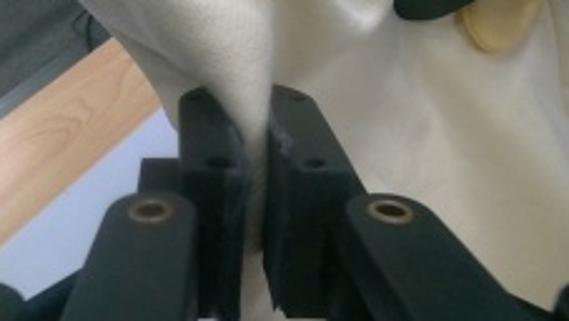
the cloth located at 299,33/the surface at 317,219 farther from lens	The cloth located at 299,33.
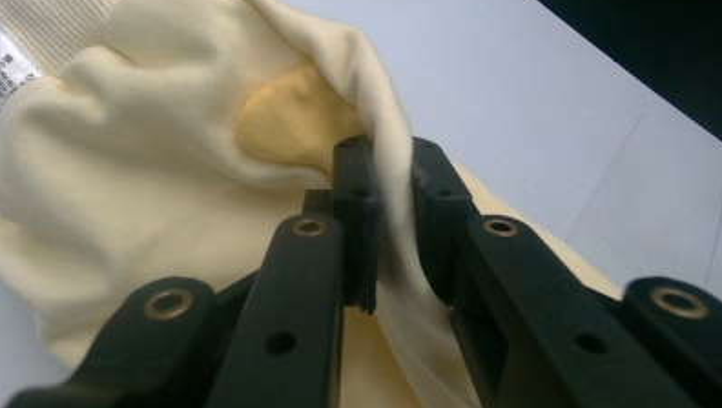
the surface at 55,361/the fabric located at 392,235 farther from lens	The surface at 55,361.
